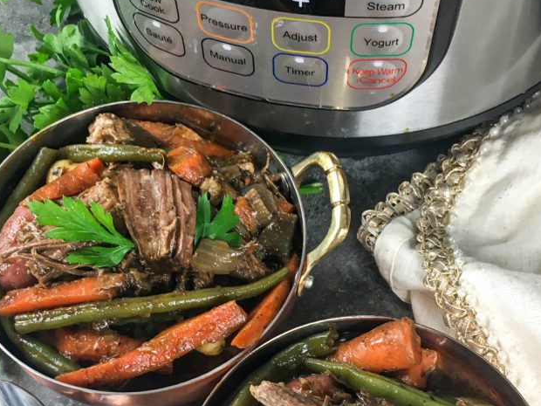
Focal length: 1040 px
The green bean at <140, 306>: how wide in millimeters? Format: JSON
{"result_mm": 8}
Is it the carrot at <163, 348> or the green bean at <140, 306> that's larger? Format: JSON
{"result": "green bean"}
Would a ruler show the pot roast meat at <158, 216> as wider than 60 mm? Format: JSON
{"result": false}
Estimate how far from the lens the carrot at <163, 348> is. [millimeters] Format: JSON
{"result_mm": 440}
